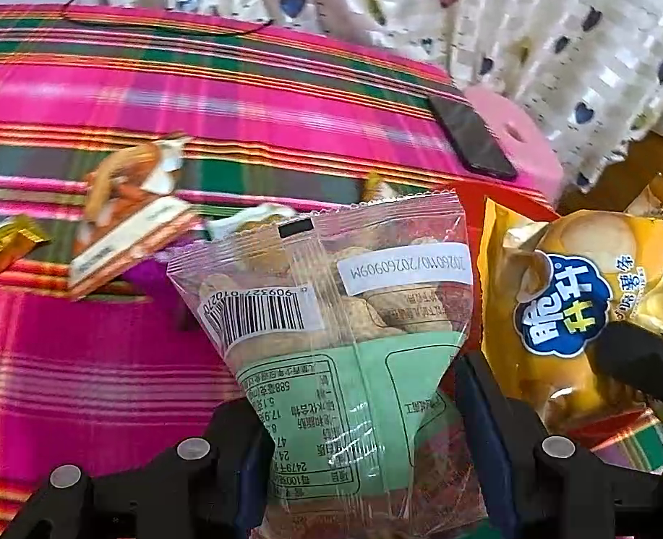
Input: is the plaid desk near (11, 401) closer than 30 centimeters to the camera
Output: yes
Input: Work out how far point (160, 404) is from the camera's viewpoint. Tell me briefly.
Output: Point (160, 404) sits about 20.3 centimeters away.
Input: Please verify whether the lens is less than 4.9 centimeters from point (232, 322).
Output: no
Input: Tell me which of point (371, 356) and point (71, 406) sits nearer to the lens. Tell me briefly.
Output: Point (371, 356), I think.
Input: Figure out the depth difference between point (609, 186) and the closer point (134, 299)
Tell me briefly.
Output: That's about 74.4 centimeters.
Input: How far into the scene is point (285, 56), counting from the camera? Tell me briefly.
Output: About 51.4 centimeters.
